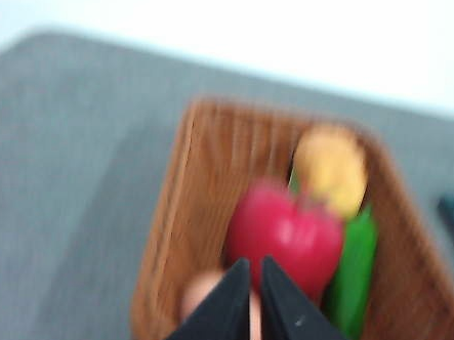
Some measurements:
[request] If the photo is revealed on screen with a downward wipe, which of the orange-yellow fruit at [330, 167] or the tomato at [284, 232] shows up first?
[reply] The orange-yellow fruit.
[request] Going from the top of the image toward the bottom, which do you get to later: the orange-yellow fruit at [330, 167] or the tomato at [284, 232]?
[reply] The tomato.
